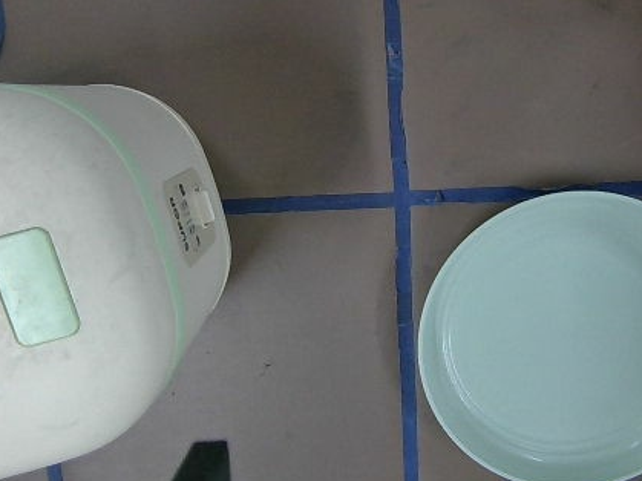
estimated depth of the surface at (x=527, y=467) (metres) ... 0.481
the surface at (x=247, y=75) camera range (metres) ... 0.448
est. distance the surface at (x=573, y=362) to the surface at (x=452, y=25) (metres) ... 0.235
more remote of the surface at (x=452, y=25) and the surface at (x=37, y=294) ... surface at (x=452, y=25)
estimated depth of the surface at (x=573, y=362) (metres) ... 0.467
3D distance between the surface at (x=247, y=75) and the surface at (x=529, y=239) (metres) ... 0.206
measured distance the surface at (x=527, y=467) to the surface at (x=37, y=294) (metres) ... 0.340
closest to lens, the surface at (x=19, y=340) or the surface at (x=529, y=239) ... surface at (x=19, y=340)
